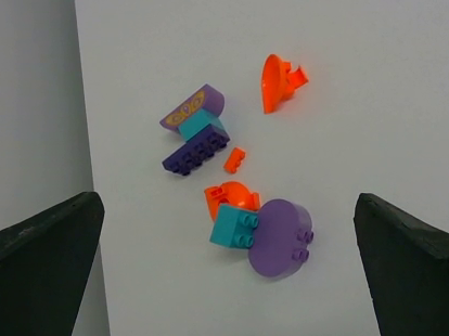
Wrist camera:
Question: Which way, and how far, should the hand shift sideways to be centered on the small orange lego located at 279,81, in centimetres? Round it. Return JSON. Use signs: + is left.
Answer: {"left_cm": -4}

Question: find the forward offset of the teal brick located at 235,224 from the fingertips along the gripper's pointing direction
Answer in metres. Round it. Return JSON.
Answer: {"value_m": 0.08}

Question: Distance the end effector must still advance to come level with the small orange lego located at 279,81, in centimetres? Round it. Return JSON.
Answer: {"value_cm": 22}

